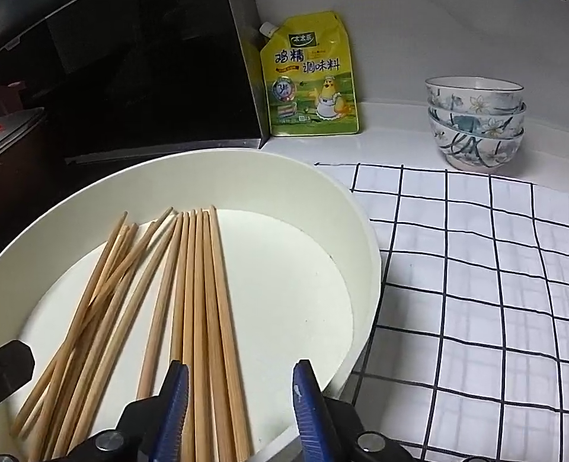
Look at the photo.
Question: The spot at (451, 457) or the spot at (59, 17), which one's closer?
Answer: the spot at (451, 457)

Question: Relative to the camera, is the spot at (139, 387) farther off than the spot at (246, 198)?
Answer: no

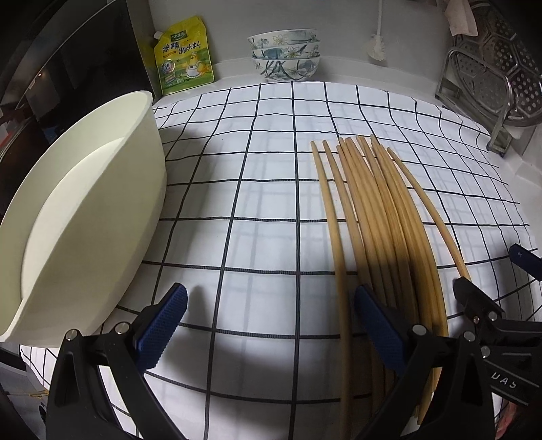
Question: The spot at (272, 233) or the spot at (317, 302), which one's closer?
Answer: the spot at (317, 302)

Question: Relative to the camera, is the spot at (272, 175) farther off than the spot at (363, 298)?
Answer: yes

